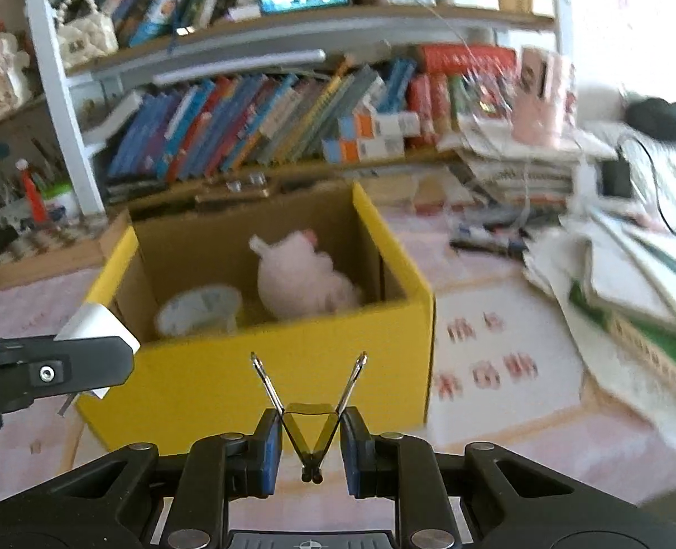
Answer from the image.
| sensor-to-clip at x=309, y=423 distance (meters) | 0.12 |
| depth reading for the spot at x=490, y=272 (meters) | 0.47 |
| the spot at x=439, y=197 depth value (meters) | 0.66 |
| the spot at x=305, y=271 range from camera (meters) | 0.38 |
| deeper of the spot at x=68, y=234 and the spot at x=169, y=480 | spot at x=68, y=234 |
| distance from the spot at x=68, y=234 to the clip at x=309, y=423 (meters) | 0.70 |
| the spot at x=91, y=147 distance from viewpoint (meters) | 0.68 |
